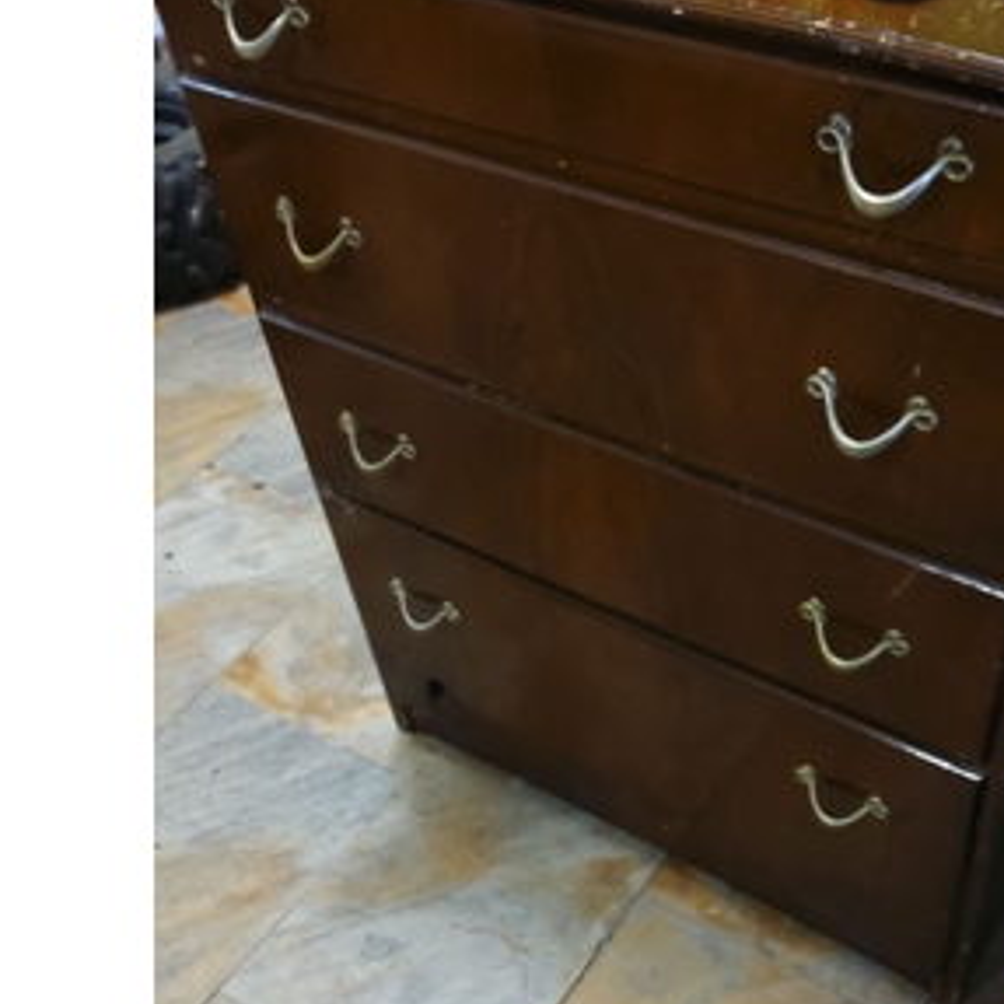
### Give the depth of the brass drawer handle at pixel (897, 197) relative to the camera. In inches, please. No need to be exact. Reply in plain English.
From where the picture was taken, the brass drawer handle at pixel (897, 197) is about 45 in away.

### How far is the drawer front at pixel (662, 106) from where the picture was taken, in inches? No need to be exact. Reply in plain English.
The drawer front at pixel (662, 106) sits 48 in from the camera.

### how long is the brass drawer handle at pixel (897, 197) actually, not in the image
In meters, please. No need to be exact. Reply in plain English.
Physically, the brass drawer handle at pixel (897, 197) is about 0.09 m in length.

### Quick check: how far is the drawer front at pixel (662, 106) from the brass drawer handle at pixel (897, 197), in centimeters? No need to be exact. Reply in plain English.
A string stretched from the drawer front at pixel (662, 106) to the brass drawer handle at pixel (897, 197) would measure 17 cm.

